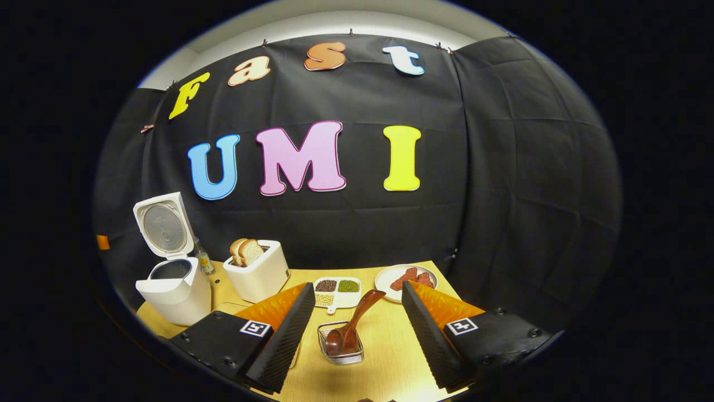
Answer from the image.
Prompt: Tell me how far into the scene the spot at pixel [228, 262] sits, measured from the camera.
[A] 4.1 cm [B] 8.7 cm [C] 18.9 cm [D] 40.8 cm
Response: [D]

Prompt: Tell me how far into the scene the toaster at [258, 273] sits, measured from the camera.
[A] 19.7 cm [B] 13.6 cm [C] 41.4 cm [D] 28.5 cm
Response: [C]

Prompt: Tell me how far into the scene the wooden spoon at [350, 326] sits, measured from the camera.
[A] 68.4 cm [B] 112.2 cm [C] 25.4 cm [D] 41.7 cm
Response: [C]

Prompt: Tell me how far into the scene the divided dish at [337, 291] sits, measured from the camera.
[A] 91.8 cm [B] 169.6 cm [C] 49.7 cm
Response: [C]

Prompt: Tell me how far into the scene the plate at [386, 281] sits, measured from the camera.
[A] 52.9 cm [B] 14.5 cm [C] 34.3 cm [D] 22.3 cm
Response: [A]

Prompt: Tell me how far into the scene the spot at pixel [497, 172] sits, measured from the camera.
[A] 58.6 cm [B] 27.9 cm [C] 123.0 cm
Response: [A]

